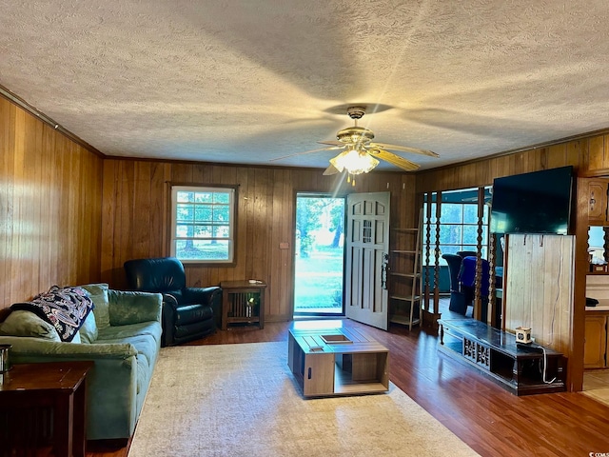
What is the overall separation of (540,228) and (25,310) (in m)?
4.49

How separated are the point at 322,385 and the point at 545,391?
84.3 inches

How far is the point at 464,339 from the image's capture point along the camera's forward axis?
178 inches

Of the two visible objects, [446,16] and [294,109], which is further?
[294,109]

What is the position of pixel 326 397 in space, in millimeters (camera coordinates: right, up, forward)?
(194, -1466, 3496)

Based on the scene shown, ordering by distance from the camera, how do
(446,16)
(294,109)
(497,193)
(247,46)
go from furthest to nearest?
1. (497,193)
2. (294,109)
3. (247,46)
4. (446,16)

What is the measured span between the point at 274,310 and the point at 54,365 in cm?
405

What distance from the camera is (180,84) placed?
2582mm

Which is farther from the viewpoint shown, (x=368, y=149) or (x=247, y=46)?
(x=368, y=149)

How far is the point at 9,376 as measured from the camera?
2.26 metres

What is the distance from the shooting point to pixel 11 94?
283 cm

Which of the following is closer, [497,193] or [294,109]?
[294,109]

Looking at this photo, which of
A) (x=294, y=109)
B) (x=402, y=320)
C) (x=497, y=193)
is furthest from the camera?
(x=402, y=320)

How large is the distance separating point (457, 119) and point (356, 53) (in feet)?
5.17

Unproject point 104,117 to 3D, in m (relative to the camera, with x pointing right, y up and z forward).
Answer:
(-1.74, 0.96, 3.49)

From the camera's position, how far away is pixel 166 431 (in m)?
2.87

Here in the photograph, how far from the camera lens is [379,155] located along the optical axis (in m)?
3.36

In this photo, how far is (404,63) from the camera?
7.10ft

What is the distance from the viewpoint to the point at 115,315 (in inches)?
163

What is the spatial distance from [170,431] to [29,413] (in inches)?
35.4

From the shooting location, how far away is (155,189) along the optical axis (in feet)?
19.1

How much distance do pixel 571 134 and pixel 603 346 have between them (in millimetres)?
2376

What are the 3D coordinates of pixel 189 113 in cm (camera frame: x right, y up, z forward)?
(-94, 94, 329)
